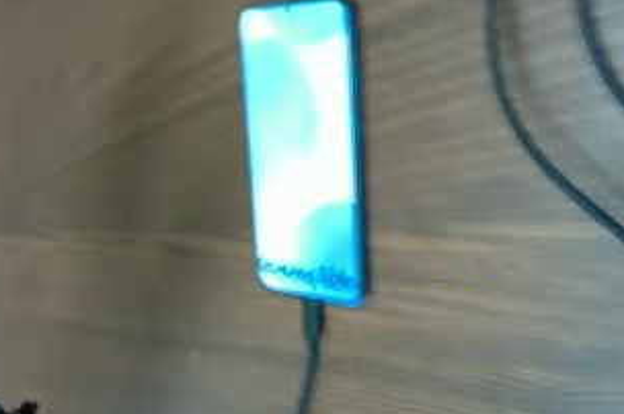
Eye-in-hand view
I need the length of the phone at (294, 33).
15.6 cm
